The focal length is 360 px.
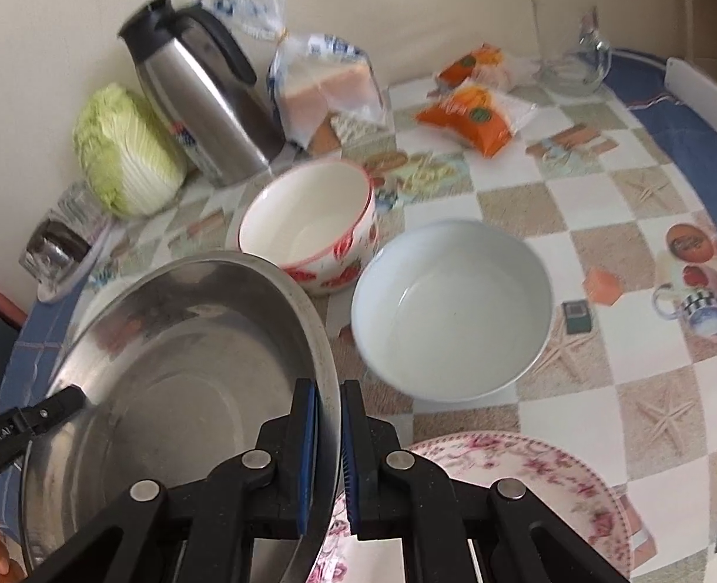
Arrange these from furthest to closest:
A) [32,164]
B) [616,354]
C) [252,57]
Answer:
[32,164] > [252,57] > [616,354]

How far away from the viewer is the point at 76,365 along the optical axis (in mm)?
189

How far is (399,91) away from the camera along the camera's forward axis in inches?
17.42

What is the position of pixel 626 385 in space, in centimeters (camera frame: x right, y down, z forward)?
(16.9, 5.7, 17.4)

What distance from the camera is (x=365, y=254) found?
0.27 metres

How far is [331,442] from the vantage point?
102 mm

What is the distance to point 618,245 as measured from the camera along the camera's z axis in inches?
8.76

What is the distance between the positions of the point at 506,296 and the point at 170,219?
462 mm

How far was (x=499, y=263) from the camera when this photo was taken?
0.21 metres

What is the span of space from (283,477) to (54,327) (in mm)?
628

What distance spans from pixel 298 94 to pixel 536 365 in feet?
1.07

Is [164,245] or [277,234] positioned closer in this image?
[277,234]

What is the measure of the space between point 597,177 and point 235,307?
0.31m

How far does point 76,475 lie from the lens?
0.16 m

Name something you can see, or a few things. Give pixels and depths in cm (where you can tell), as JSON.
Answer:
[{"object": "floral plate", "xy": [509, 469], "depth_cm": 16.7}, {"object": "strawberry-patterned bowl", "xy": [309, 227], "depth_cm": 32.8}, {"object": "pale round bowl", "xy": [452, 309], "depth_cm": 22.7}, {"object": "glass mug", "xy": [570, 50]}, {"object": "white power strip", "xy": [700, 94]}]

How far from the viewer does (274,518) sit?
0.06m

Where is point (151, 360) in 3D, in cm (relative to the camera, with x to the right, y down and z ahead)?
(-12.6, 4.3, 19.2)
